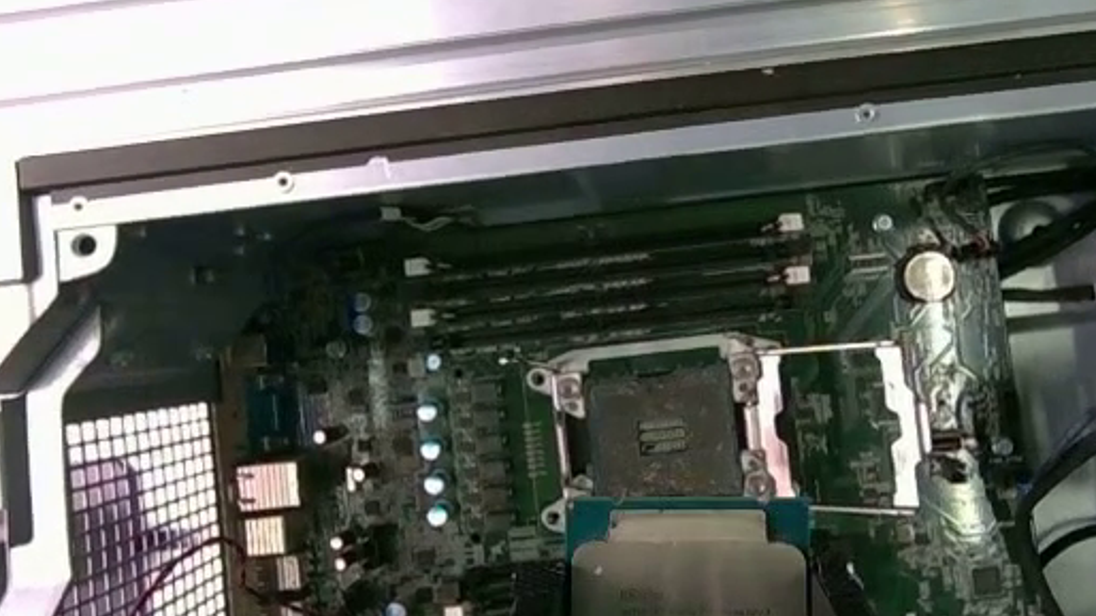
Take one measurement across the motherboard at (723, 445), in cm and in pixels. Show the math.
Physical size ≈ 30.1 cm
Opposite edges: (235, 466), (1012, 434)
Size in pixels = √((1012 - 235)² + (466 - 434)²) = 778 px
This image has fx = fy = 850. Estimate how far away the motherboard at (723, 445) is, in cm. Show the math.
Distance = focal length × physical size / size in pixels = 850 × 30.1 / 778 = 32.9 cm
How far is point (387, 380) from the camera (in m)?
0.34
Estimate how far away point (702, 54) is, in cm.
37.0
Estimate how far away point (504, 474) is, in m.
0.33
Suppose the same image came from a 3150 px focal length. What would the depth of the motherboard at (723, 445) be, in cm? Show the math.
Distance = focal length × physical size / size in pixels = 3150 × 30.1 / 778 = 121.9 cm
